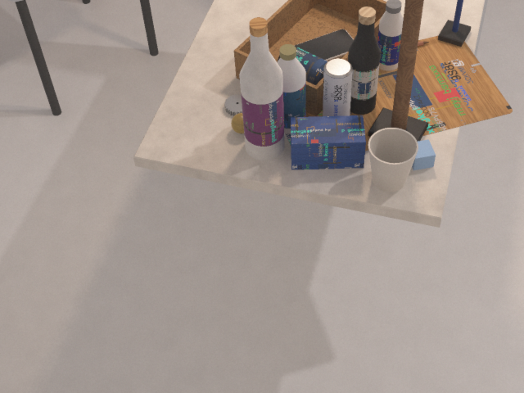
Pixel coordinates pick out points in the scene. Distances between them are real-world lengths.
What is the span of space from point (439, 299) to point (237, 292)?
50.6 centimetres

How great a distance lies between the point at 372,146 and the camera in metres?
1.497

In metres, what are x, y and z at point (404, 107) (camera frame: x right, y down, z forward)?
(0.264, -0.165, 1.543)

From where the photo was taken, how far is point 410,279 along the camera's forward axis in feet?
6.958

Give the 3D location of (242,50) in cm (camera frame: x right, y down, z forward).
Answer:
(-3.9, -29.6, 168.5)

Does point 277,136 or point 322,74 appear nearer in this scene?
point 277,136

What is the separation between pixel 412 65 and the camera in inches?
57.67

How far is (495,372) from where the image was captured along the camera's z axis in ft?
6.398

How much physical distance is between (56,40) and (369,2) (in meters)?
1.353

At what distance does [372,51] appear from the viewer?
153.4 cm

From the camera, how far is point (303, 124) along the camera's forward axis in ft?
5.050

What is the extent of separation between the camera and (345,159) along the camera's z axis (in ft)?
5.055

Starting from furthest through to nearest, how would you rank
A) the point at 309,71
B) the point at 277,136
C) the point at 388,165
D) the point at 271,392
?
the point at 271,392
the point at 309,71
the point at 277,136
the point at 388,165

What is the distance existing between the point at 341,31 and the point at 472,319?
78.5cm

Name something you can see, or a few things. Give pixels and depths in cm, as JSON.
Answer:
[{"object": "can", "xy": [336, 88], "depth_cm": 154.8}]

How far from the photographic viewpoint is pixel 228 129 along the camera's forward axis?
1638 millimetres

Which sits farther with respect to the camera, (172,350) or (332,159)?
(172,350)

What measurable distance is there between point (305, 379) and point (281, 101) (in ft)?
2.507
